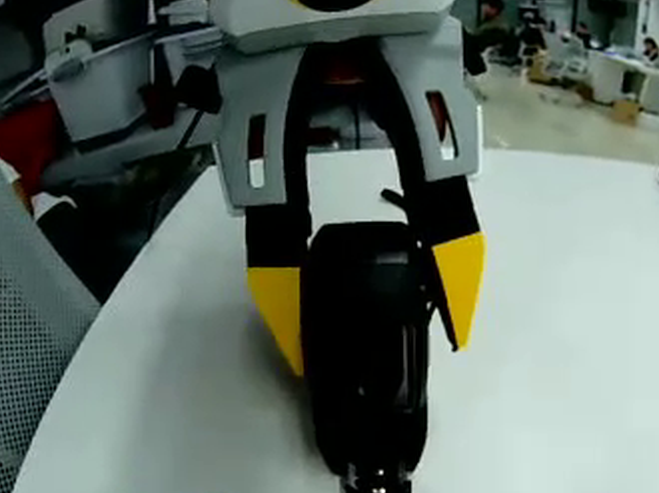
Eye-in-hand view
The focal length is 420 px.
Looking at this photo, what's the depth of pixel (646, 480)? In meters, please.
0.126

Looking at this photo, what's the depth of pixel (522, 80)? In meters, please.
4.213

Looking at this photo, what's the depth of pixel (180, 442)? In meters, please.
0.189

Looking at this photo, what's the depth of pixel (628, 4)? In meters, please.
3.673

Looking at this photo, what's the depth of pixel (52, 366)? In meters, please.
0.258

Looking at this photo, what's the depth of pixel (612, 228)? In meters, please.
0.306

